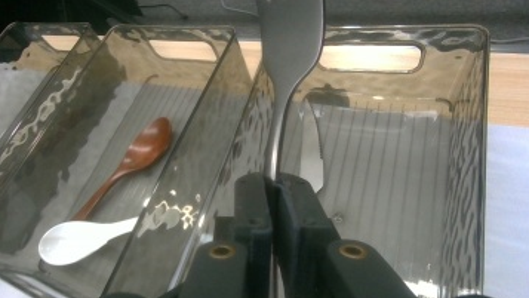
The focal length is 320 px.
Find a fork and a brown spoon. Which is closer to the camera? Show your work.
Fork: at (288, 43), depth ≈ 8.6 cm
Brown spoon: at (138, 154), depth ≈ 32.4 cm
Comparison: 8.6 < 32.4
Closer to the camera: fork
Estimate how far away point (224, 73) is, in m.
0.283
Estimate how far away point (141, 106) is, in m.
0.383
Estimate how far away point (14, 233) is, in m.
0.315
